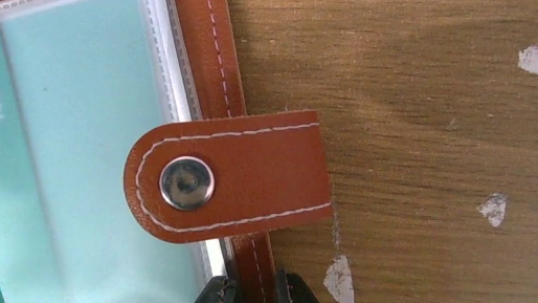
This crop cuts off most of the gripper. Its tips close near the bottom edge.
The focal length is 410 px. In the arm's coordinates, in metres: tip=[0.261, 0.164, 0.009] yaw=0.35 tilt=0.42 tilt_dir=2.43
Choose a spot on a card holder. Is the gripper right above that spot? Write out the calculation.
Card holder: at (266, 160)
Where the gripper would land: (257, 298)
Offset right in the image ≈ 0.006 m
Offset up in the image ≈ 0.034 m
Image right, in the arm's axes = (cos(yaw), sin(yaw)) = (cos(0.35), sin(0.35)) = (0.939, 0.343)
Image up, in the arm's axes = (-sin(yaw), cos(yaw)) = (-0.343, 0.939)
Move = offset right * image right + offset up * image up = 0.006 * (0.939, 0.343) + 0.034 * (-0.343, 0.939) = (-0.006, 0.034) m
Goal = tip + move = (0.261, 0.164) + (-0.006, 0.034) = (0.255, 0.198) m
Distance to move = sqrt((-0.006)^2 + 0.034^2) = 0.035 m
Lined up (within 0.02 m)? 0.035 >= 0.02, so no
